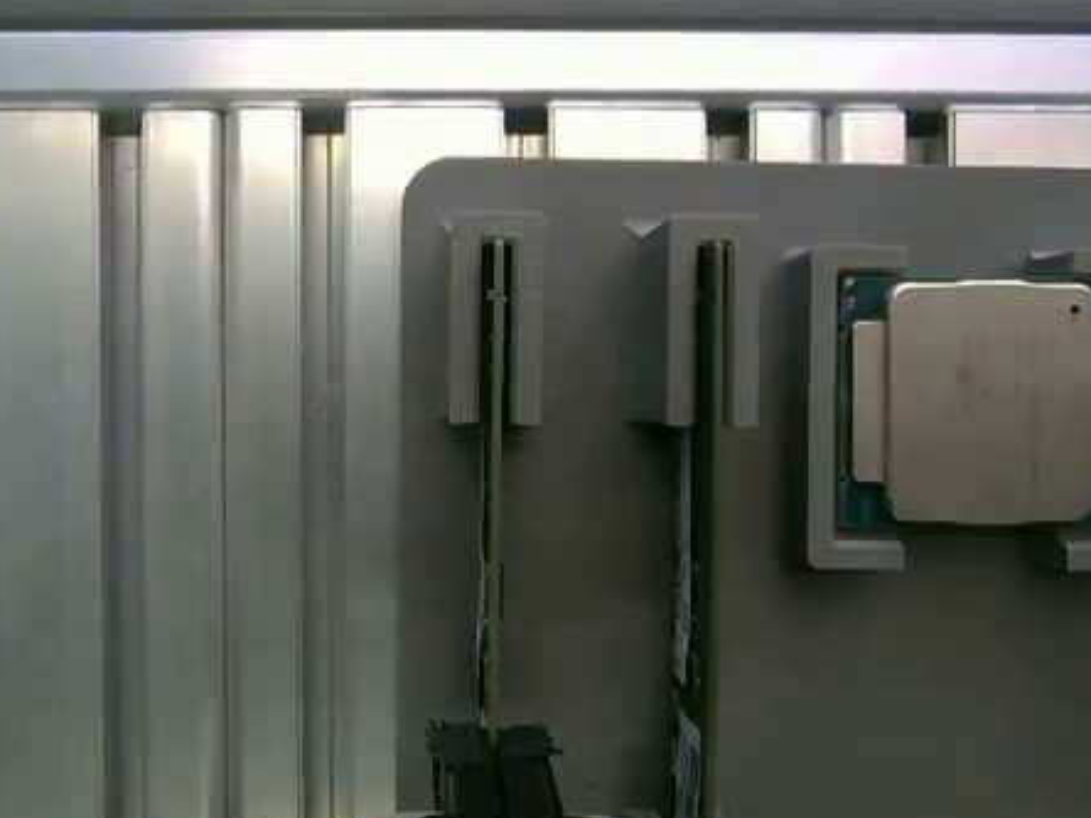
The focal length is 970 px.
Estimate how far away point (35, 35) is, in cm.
18.9
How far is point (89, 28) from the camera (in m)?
0.193
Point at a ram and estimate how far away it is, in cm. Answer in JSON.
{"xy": [492, 507], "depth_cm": 16.1}
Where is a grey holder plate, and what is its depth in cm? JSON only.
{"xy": [595, 632], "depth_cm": 18.2}
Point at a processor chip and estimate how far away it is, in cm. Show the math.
Pixel: (989, 404)
Edge pixels: (985, 281), (985, 524)
Size in the image = 524 - 281 = 243 px
Physical size ≈ 4.3 cm
Depth = focal length · physical size / size in the image = 970 · 4.3 / 243 = 17.2 cm
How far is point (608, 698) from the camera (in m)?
0.182
